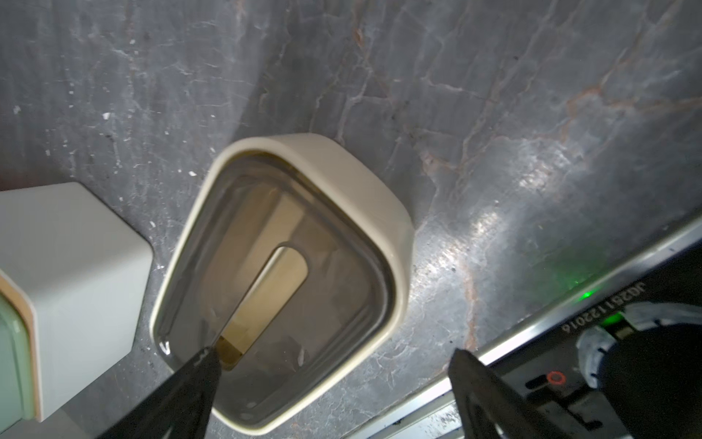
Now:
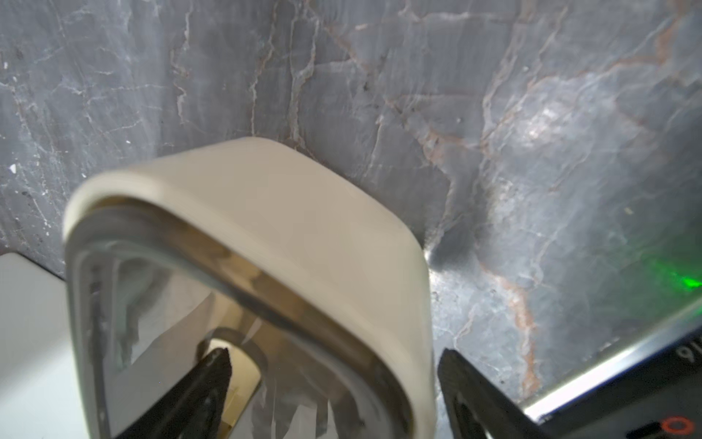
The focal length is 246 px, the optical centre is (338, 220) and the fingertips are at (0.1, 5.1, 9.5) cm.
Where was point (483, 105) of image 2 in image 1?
[463, 144]
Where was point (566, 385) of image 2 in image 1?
[493, 348]
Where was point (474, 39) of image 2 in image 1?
[463, 104]
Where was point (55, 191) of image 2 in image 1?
[136, 140]
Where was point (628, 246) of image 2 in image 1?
[538, 250]
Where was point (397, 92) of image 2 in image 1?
[412, 125]
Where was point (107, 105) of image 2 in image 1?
[205, 87]
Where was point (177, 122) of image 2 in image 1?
[255, 110]
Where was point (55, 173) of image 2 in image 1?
[142, 126]
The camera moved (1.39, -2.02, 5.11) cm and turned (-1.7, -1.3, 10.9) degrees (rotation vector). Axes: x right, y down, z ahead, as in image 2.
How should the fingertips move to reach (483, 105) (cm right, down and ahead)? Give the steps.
Same point in image 1: (463, 144)
Lens distortion: small
With the camera's turn undone = (463, 144) rotated by (1.7, 1.3, -10.9) degrees = (454, 112)
Disparity in x = 454 - 483 = -29 px
Pixels from centre = 454 - 338 = 116 px
Depth = (focal length * move right - pixels from centre * move ahead) / disparity = (246 * 1.39 - 116 * 5.11) / (-29) = (341.94 - 592.76) / (-29) = -250.82 / (-29) = 8.6 cm
Right of the camera: about 5.1 cm
Down from the camera: about -3.8 cm
From the fingertips = (right, down, depth) - fingertips = (5.1, -3.8, 8.6) - (0.1, 5.1, 9.5) = (5.0, -8.9, -0.9) cm
Would closing now pinch that exact spot? no
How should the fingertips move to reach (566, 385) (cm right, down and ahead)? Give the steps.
Same point in image 1: (493, 348)
Lens distortion: small
With the camera's turn undone = (493, 348) rotated by (1.7, 1.3, -10.9) degrees = (520, 309)
Disparity in y = 309 - 385 = -76 px
Pixels from centre = 309 - 220 = 89 px
Depth = (focal length * move down - pixels from centre * move ahead) / disparity = (246 * (-2.02) - 89 * 5.11) / (-76) = (-496.92 - 454.79) / (-76) = -951.71 / (-76) = 12.5 cm
Right of the camera: about 11.6 cm
Down from the camera: about 7.8 cm
From the fingertips = (right, down, depth) - fingertips = (11.6, 7.8, 12.5) - (0.1, 5.1, 9.5) = (11.5, 2.7, 3.0) cm
Would closing now pinch that exact spot? no
